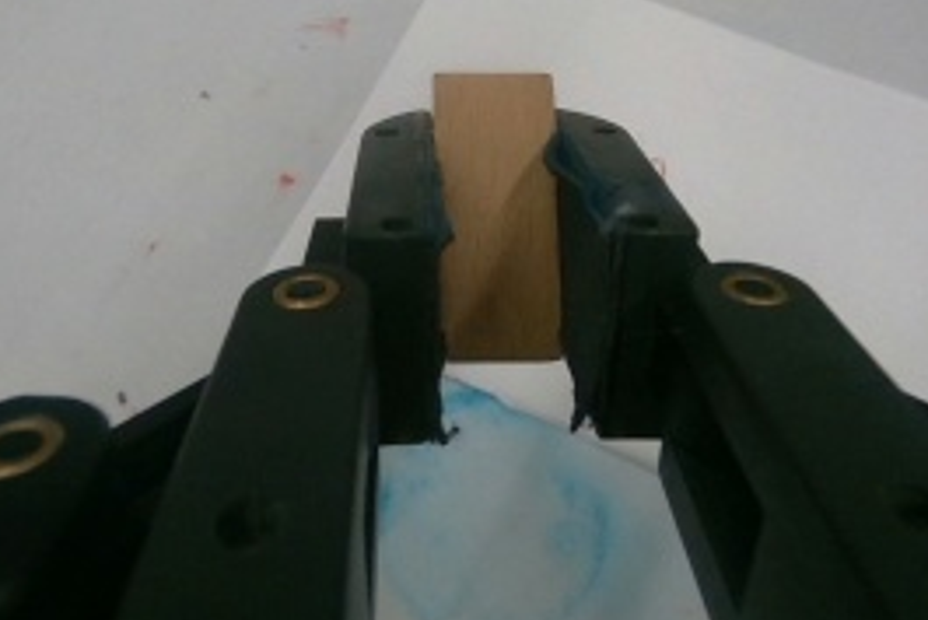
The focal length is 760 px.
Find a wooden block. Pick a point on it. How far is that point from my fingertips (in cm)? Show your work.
Where the fingertips would meet: pixel (482, 195), depth ≈ 10.8 cm
Wooden block: pixel (495, 211), depth ≈ 10.5 cm
Forward = object depth − fingertip depth = 10.5 − 10.8 = -0.3 cm
Right of the fingertips ≈ 0.2 cm
Down from the fingertips ≈ 0.2 cm
Total distance = √(forward² + right² + down²) = √((-0.3)² + 0.2² + 0.2²) = 0.4 cm
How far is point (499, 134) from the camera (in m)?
0.107
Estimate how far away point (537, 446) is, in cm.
15.6
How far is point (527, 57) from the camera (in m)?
0.189
